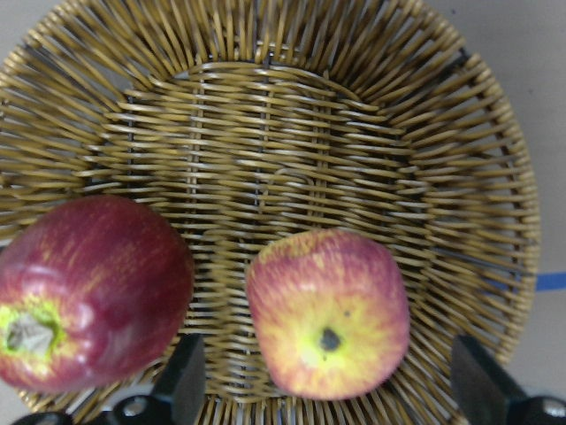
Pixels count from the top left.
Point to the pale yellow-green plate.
not visible
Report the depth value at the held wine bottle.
not in this picture
